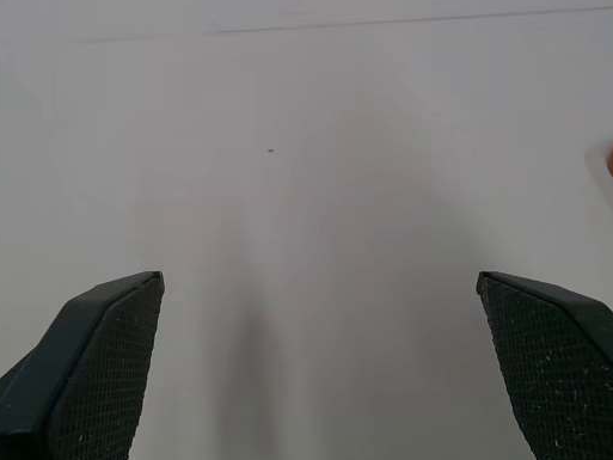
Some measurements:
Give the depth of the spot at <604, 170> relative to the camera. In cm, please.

20.2 centimeters.

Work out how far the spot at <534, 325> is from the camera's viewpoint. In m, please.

0.082 meters.

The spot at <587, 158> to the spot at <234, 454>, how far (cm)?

18.3 centimeters.

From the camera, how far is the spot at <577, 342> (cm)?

7.1 centimeters.

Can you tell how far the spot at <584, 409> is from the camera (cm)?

6.9 centimeters.

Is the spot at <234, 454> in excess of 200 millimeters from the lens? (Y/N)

N.

